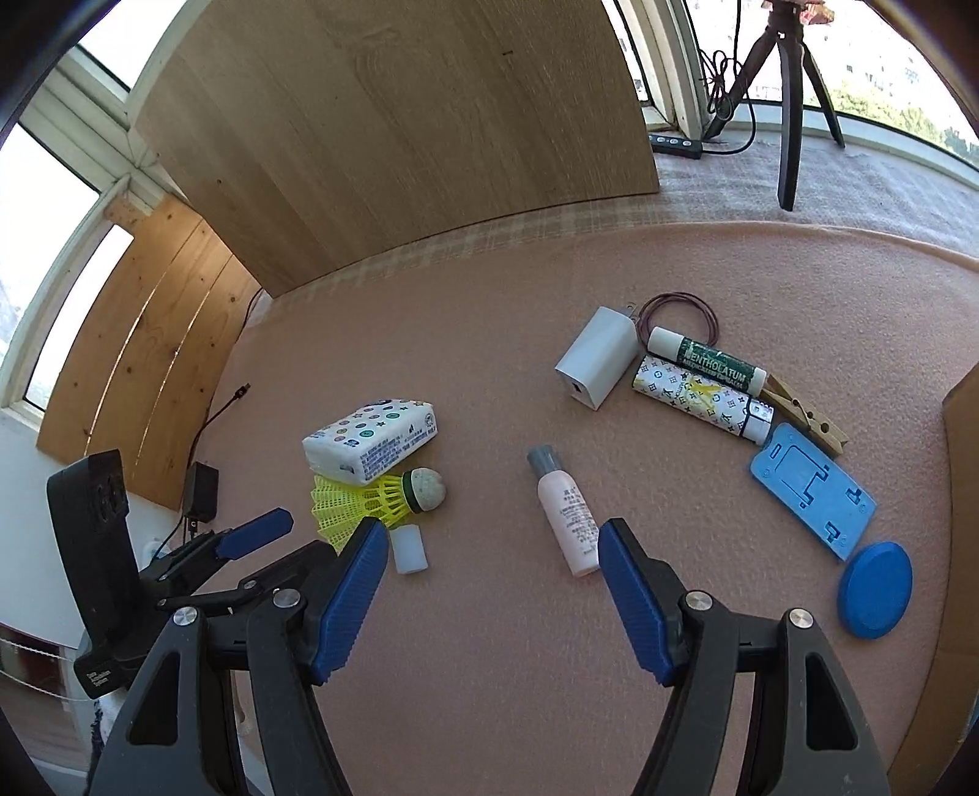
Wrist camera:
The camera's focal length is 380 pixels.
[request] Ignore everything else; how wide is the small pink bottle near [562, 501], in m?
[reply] 0.020 m
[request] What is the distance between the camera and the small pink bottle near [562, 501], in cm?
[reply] 18.5 cm
